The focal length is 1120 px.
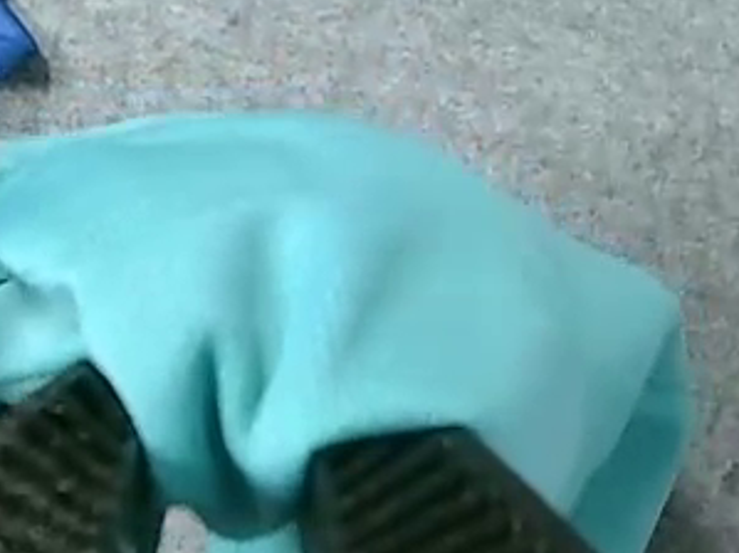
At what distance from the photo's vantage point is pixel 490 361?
0.125m

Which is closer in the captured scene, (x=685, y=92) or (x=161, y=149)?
(x=161, y=149)

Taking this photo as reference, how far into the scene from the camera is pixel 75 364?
0.123m

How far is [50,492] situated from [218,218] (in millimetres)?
38

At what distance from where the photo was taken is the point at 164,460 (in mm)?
117

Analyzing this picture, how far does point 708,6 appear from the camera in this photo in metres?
0.361

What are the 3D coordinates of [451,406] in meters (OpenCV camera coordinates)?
(0.008, 0.013, 0.120)

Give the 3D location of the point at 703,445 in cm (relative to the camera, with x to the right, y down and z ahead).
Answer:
(9.6, 4.8, 33.8)

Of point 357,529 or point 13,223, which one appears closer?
point 357,529

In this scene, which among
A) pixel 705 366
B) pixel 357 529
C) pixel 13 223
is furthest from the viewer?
pixel 705 366

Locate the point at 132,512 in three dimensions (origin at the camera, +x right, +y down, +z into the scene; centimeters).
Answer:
(-2.3, 2.2, 10.8)

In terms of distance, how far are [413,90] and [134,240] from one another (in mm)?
256

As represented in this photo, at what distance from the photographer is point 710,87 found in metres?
0.355

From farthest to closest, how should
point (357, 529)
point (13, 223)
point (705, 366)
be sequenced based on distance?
point (705, 366)
point (13, 223)
point (357, 529)

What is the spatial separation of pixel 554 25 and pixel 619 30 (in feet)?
0.067

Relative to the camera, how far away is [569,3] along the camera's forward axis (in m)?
0.367

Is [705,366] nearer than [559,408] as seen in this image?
No

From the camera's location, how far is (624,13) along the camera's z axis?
36.4 centimetres

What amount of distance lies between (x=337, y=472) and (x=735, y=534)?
248 mm

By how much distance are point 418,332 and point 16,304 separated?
0.158 feet

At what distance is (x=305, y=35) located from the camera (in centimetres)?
38.5

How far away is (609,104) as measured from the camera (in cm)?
35.8

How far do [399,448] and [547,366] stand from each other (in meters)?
0.024
